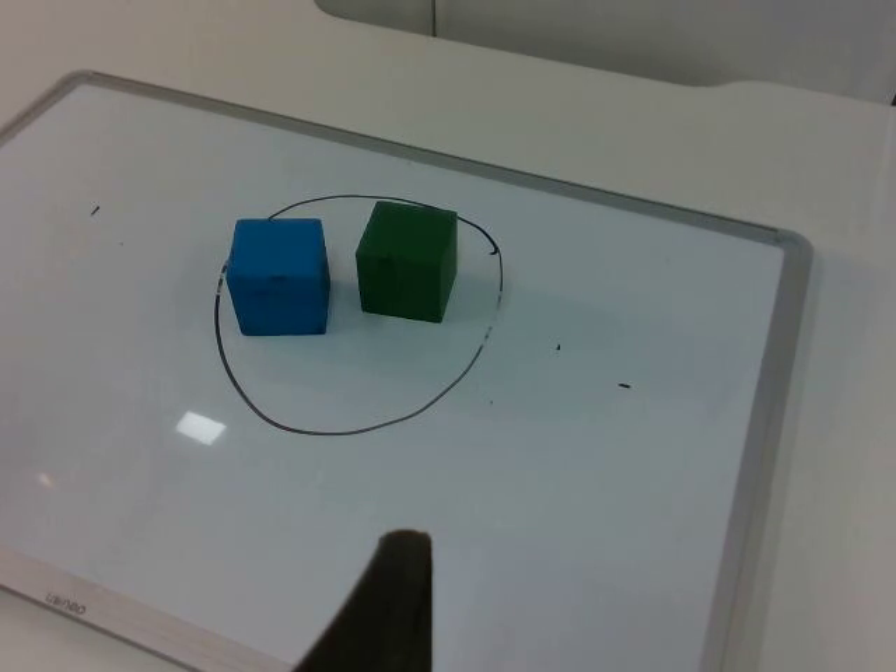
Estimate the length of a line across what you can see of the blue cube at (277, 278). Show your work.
Actual size ≈ 6.6 cm
Edge pixels: (277, 220), (277, 335)
Apparent size = 335 - 220 = 115 px
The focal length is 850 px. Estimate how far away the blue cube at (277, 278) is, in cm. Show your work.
Depth = focal length × actual size / apparent size = 850 × 6.6 / 115 = 48.8 cm
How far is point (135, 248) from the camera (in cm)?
56.0
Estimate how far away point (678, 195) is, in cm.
59.3
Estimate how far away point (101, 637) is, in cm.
38.6
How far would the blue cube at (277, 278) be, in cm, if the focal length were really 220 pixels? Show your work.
Depth = focal length × actual size / apparent size = 220 × 6.6 / 115 = 12.6 cm
